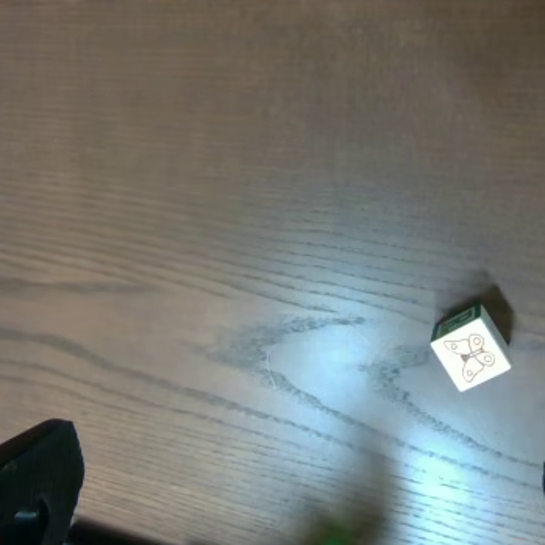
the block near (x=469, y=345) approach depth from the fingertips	14.3 cm
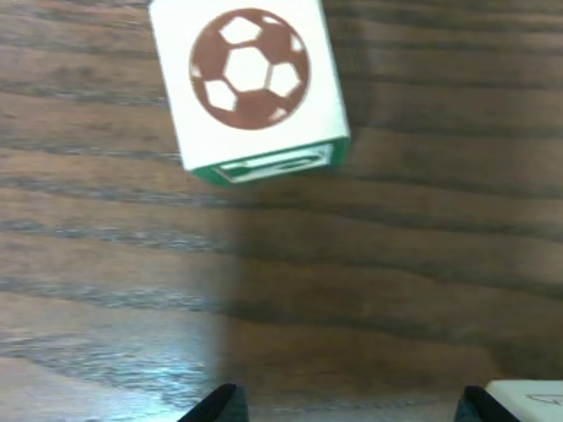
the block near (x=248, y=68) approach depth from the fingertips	1.6 cm
